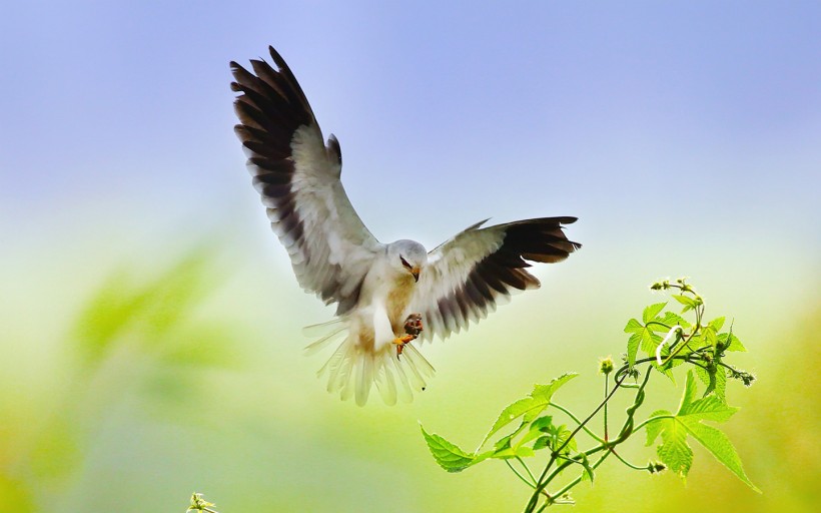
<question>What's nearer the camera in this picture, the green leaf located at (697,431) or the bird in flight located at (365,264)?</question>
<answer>The green leaf.</answer>
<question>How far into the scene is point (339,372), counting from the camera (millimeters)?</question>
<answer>~2178 mm.</answer>
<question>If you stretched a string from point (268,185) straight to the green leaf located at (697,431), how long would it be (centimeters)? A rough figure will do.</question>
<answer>~115 cm.</answer>
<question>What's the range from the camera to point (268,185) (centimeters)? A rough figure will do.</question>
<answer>~214 cm.</answer>
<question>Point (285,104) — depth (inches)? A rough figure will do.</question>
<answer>~85 in.</answer>
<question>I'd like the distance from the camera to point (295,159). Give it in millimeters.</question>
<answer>~2181 mm.</answer>
